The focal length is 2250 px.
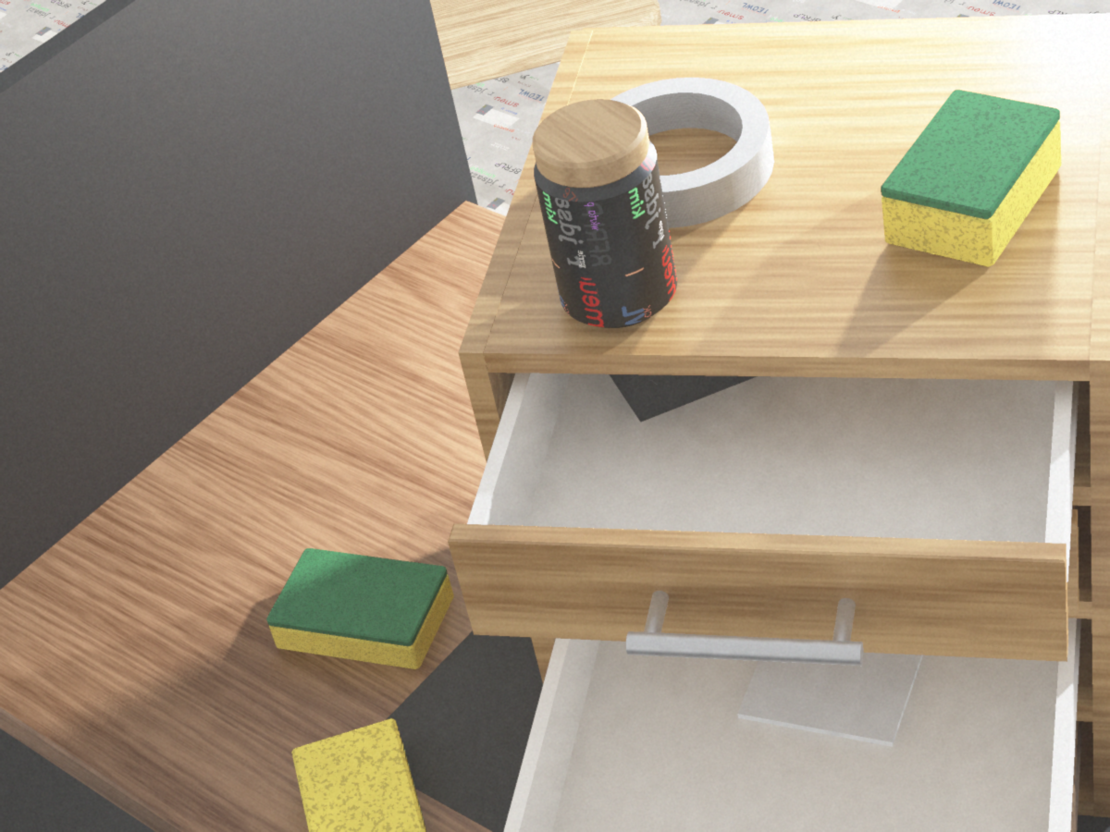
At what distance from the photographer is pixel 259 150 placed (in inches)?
64.43

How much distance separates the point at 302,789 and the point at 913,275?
0.51 m

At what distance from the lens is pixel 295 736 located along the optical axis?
56.72 inches

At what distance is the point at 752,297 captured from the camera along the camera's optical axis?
1.14 meters

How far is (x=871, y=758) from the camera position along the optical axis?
1225mm

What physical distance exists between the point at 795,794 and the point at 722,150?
35.3 centimetres

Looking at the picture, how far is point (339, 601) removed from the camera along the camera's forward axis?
1.48 meters

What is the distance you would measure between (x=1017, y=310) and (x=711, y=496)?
0.18 meters

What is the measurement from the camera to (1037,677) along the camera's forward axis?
49.12 inches

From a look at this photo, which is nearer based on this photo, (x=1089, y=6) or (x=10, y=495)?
(x=10, y=495)

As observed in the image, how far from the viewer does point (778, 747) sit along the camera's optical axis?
4.073 feet

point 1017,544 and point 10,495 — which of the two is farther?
point 10,495

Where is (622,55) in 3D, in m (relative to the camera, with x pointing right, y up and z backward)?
(0.040, 0.212, -1.321)

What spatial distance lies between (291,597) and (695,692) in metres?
0.33

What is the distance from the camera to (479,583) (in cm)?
108.4

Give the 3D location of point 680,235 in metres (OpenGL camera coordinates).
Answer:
(0.066, 0.095, -1.185)

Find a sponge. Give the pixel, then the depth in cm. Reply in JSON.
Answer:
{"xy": [361, 607], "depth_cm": 147.5}

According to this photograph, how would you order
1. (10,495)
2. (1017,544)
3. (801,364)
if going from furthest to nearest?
(10,495)
(801,364)
(1017,544)
